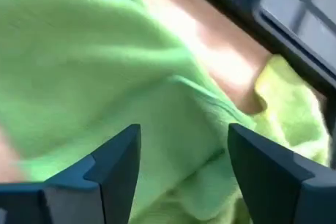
the green cloth at [72, 47] relative to the jaws, all three axes please
[centimeters] Leave out the unit. Count left and down and forward as positive. 7.5, -2.7, 7.3
